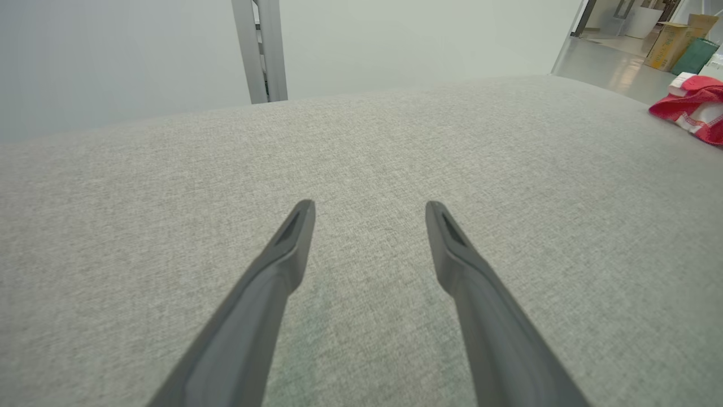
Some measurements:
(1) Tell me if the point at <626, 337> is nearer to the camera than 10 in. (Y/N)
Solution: Y
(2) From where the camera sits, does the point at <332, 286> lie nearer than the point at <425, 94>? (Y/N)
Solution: Y
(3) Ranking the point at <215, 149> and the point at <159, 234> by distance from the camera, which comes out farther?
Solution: The point at <215, 149>
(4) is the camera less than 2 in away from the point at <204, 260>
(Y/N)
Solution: N
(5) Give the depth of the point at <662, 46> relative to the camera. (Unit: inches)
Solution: 90.2 in
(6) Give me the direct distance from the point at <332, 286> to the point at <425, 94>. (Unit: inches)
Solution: 11.4 in
